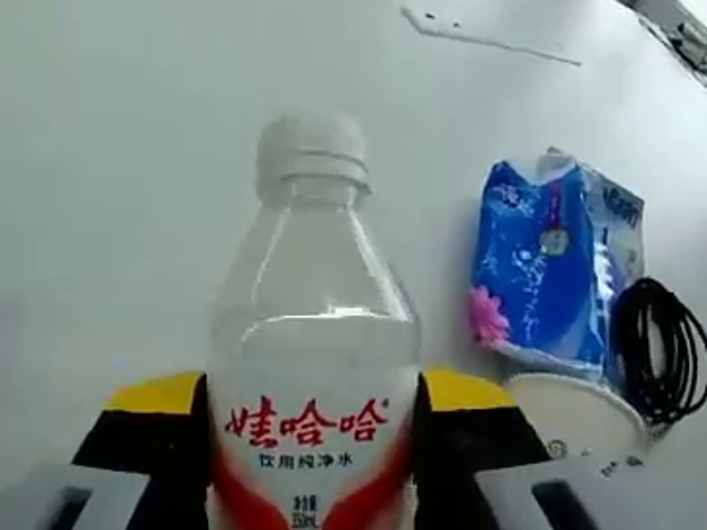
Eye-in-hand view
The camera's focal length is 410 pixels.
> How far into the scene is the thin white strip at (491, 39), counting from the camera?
402 millimetres.
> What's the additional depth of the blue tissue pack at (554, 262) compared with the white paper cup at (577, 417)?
79 millimetres.
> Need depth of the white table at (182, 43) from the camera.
255 millimetres.
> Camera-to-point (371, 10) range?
357 millimetres.
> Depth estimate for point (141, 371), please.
151 millimetres.
